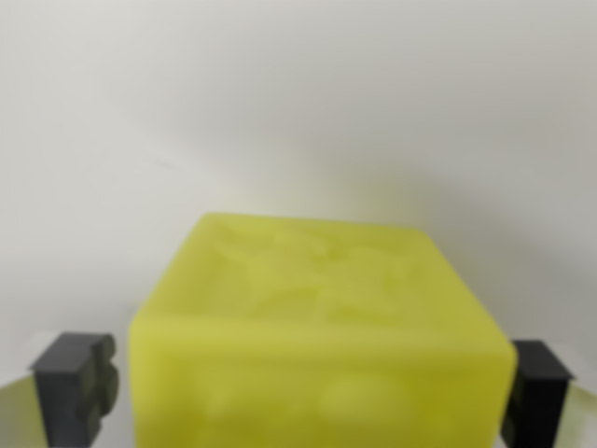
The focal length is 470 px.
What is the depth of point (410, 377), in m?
0.071
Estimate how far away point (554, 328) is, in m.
0.123
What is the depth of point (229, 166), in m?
0.111
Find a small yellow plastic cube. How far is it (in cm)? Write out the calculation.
Pixel: (284, 333)
Edges: (131, 330), (499, 330)
Size in pixels = 499 − 131 = 368 px
Actual size ≈ 5.5 cm
Distance = focal length × actual size / size in pixels = 470 × 5.5 / 368 = 7.0 cm
